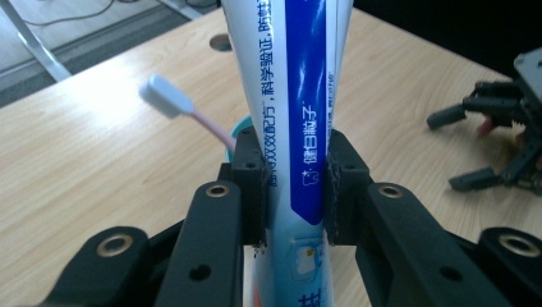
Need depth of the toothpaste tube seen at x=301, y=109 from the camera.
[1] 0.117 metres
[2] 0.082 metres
2
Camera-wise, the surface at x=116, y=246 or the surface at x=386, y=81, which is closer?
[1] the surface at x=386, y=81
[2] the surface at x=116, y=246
2
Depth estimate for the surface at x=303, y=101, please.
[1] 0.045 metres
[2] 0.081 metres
2
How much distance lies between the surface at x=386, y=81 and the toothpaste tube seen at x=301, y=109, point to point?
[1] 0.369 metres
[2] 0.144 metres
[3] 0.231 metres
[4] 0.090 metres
1
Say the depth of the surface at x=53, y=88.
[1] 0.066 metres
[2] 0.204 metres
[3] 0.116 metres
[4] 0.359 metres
4
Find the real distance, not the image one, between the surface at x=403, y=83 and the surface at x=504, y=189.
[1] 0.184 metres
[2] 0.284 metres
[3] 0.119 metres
1
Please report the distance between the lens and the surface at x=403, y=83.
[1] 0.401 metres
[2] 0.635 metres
1
